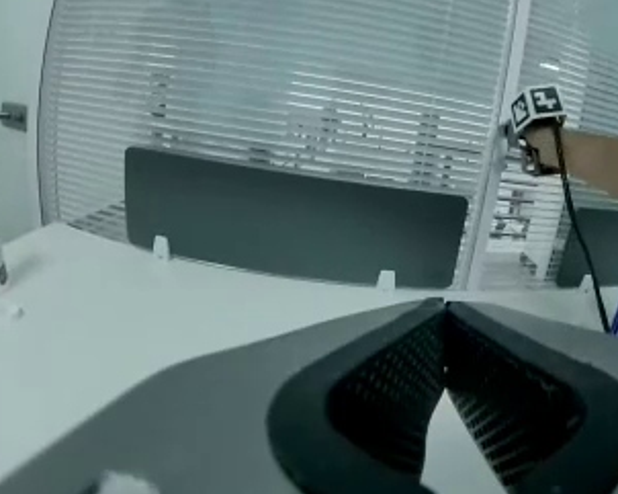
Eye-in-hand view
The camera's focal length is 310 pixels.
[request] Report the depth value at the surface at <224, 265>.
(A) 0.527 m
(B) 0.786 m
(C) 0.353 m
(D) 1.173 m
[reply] B
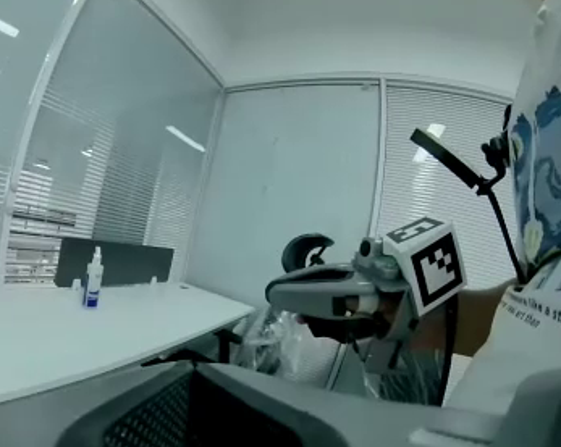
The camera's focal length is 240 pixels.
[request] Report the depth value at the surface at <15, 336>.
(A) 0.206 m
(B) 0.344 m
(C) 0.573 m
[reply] B
